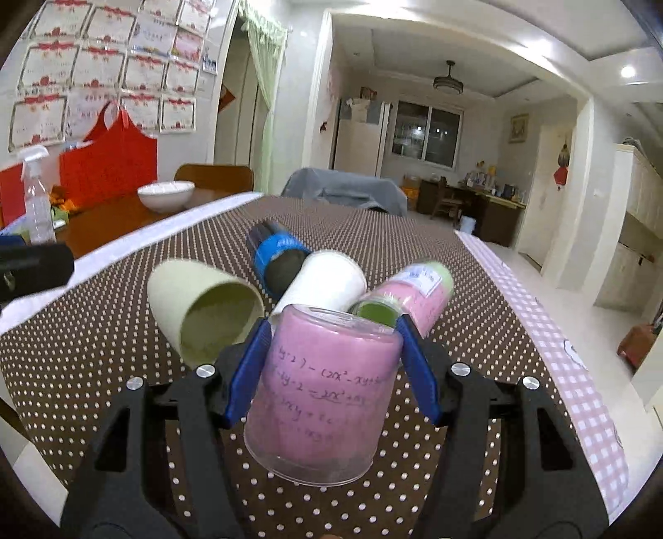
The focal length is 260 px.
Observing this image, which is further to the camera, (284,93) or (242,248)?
(284,93)

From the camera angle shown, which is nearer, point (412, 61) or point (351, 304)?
point (351, 304)

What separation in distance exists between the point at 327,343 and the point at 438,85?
4.12 metres

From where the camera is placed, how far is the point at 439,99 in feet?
13.31

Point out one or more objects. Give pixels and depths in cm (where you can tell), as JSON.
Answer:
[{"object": "pink written liner", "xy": [327, 390], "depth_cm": 7.9}, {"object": "checked cloth strip", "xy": [572, 361]}]

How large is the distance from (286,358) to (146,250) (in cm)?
38.8

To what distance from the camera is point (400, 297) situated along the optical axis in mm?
202

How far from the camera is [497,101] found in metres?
3.55

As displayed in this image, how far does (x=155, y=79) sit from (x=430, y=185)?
4.46m

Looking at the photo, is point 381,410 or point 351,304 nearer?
point 381,410

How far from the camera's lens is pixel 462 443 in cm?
4.3

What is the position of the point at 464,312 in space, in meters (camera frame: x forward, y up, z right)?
(0.303, -0.075, 0.175)

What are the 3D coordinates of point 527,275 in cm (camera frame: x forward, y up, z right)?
(243.9, -23.5, 234.5)

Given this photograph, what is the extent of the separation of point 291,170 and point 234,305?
2.36 m

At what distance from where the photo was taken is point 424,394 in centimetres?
7.3

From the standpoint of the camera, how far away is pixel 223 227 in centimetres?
47.7

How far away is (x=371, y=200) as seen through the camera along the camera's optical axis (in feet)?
3.21

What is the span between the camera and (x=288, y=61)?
194.4 cm
